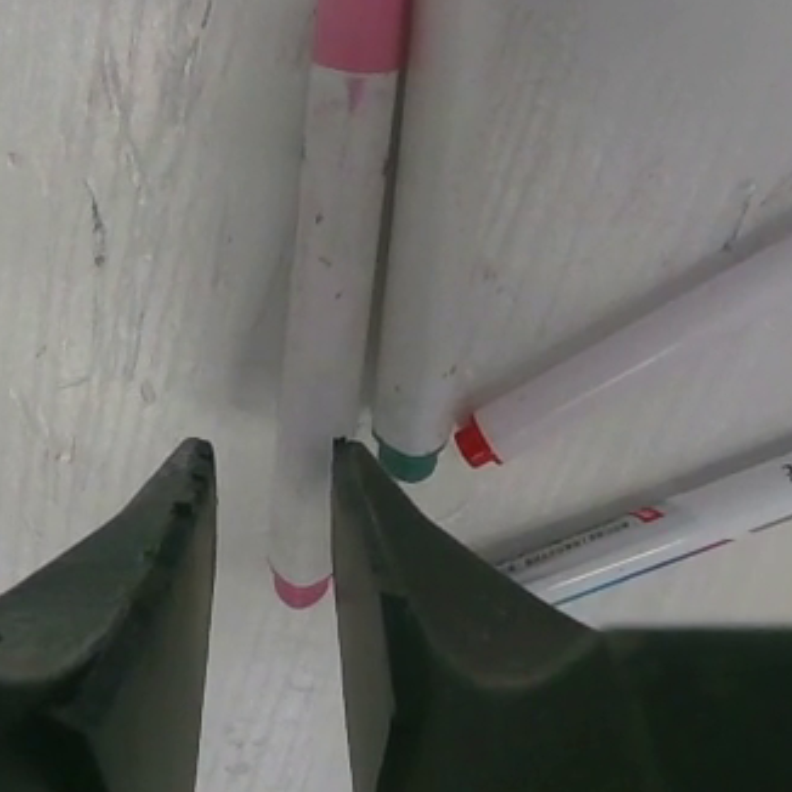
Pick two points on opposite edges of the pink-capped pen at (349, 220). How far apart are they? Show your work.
Actual size ≈ 1.2 cm
Endpoints: (298, 215), (380, 224)
Apparent size = √((380 − 298)² + (224 − 215)²) = 82 px
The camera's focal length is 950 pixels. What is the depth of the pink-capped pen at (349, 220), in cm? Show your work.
Distance = focal length × actual size ÷ apparent size = 950 × 1.2 ÷ 82 = 13.9 cm
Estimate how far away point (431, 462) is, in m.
0.15
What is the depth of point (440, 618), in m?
0.08
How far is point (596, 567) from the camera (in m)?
0.16
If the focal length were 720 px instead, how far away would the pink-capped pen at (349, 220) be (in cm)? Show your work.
Distance = focal length × actual size ÷ apparent size = 720 × 1.2 ÷ 82 = 10.5 cm
